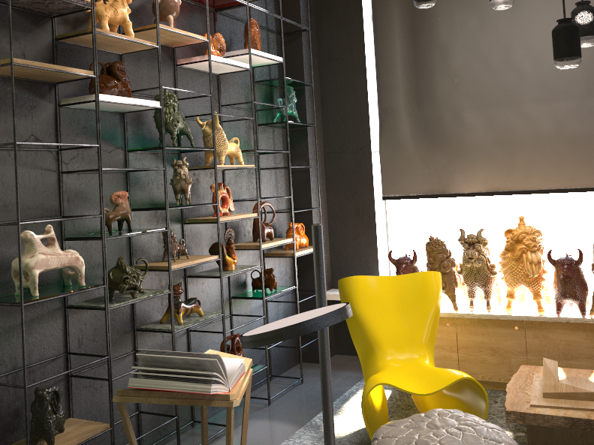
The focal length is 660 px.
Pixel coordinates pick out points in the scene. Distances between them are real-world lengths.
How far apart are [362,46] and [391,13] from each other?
1.19 ft

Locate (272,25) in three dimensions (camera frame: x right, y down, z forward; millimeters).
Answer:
(-197, -1619, 5326)

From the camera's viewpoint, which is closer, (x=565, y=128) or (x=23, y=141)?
(x=23, y=141)

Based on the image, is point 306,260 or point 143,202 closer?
point 143,202

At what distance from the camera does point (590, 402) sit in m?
3.41

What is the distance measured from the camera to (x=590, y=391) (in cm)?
343

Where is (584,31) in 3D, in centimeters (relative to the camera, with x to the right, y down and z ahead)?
(147, -98, 334)

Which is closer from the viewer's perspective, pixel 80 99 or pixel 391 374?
pixel 80 99

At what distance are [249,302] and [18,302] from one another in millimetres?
2288

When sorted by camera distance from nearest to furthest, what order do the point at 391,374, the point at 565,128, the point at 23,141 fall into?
the point at 23,141, the point at 391,374, the point at 565,128

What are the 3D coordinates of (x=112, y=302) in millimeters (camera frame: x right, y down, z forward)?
(-917, 396, 3340)

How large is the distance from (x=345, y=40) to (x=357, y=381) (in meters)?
2.76

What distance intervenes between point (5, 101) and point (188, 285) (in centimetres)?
171

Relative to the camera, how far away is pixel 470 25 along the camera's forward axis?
506 centimetres

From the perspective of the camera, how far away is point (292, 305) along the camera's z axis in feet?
18.1

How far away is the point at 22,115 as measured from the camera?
10.1 feet

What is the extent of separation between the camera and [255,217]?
4483mm

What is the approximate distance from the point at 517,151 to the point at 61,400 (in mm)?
3585

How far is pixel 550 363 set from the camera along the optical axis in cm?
374

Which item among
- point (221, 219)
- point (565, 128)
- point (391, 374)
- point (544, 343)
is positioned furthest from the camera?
point (565, 128)

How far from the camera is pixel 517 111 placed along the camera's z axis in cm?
497

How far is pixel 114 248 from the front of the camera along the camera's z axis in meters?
3.65

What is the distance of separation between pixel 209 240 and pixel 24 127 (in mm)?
1643
